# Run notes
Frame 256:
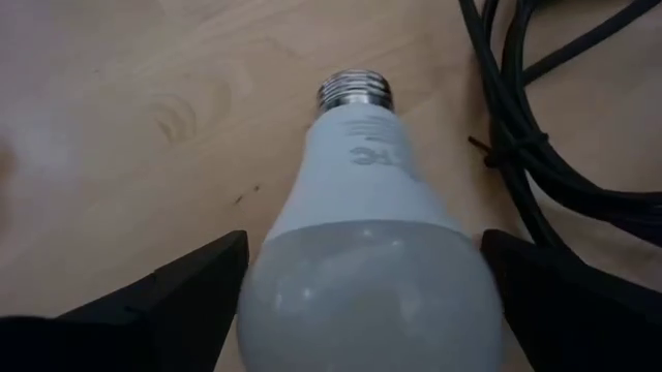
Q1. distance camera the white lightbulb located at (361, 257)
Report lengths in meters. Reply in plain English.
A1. The white lightbulb located at (361, 257) sits about 0.058 metres away.

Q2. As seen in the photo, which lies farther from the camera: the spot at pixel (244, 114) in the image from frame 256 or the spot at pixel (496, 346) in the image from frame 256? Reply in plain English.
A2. The spot at pixel (244, 114) in the image from frame 256, it's more distant.

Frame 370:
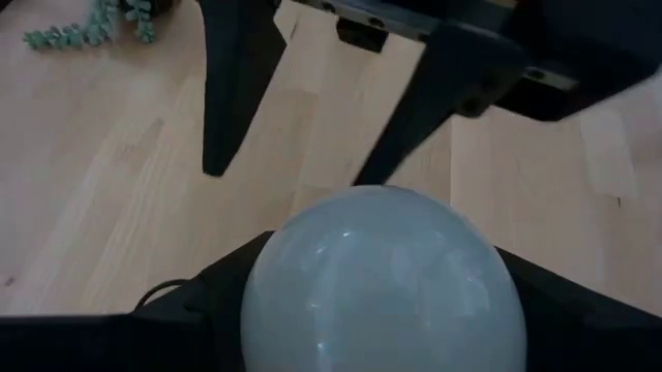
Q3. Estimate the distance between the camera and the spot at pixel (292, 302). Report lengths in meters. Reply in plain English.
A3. Roughly 0.066 metres from the viewpoint.

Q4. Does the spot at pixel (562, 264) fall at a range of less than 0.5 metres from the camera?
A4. Yep.

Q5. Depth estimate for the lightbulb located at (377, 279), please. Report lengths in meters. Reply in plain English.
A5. Around 0.065 metres.

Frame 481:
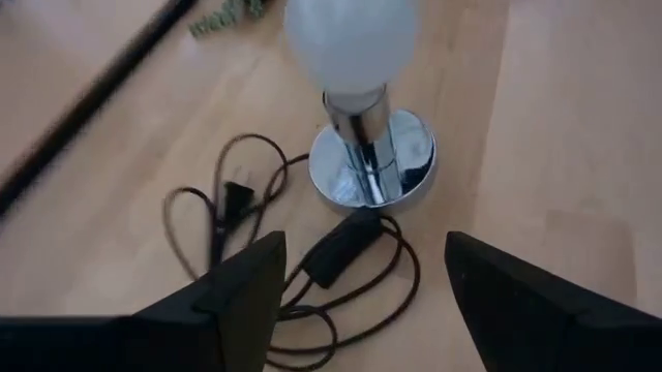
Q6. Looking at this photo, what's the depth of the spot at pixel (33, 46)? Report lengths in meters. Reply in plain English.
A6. About 0.623 metres from the camera.

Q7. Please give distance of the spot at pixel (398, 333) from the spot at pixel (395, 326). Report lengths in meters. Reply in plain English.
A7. That's roughly 0.004 metres.

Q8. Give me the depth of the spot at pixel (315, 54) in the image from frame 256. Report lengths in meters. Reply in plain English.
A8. 0.115 metres or so.

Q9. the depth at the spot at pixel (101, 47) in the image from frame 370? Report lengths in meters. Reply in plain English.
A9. Roughly 0.325 metres from the viewpoint.

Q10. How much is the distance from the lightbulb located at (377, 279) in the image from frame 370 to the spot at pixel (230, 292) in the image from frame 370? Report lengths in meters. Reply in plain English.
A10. Somewhere around 0.030 metres.

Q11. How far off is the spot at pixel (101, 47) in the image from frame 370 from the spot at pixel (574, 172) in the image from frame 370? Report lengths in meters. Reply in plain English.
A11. 0.458 metres

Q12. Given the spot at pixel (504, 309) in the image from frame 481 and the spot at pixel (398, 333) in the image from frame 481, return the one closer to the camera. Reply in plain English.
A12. I'd say the spot at pixel (504, 309) in the image from frame 481.

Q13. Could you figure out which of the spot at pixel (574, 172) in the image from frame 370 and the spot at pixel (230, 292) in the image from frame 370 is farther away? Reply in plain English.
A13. I'd go with the spot at pixel (574, 172) in the image from frame 370.

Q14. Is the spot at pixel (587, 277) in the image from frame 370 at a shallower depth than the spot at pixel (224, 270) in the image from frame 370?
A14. Nope.

